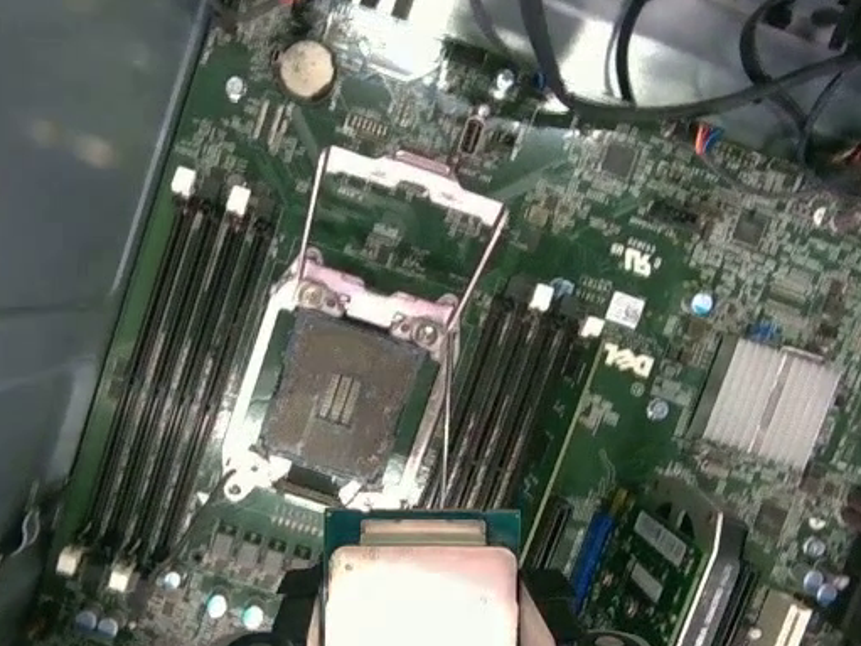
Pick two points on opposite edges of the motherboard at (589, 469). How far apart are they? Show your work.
Real size: about 31.1 cm
Edge pixels: (117, 328), (850, 548)
Size in pixels = sqrt((850 - 117)^2 + (548 - 328)^2) = 765 px
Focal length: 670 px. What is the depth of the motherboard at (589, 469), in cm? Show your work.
Depth = focal length * real size / size in pixels = 670 * 31.1 / 765 = 27.2 cm
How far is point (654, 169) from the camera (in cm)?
25.8
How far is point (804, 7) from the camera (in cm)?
26.3
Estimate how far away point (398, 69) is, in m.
0.252
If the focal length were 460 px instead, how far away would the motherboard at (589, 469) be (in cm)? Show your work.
Depth = focal length * real size / size in pixels = 460 * 31.1 / 765 = 18.7 cm
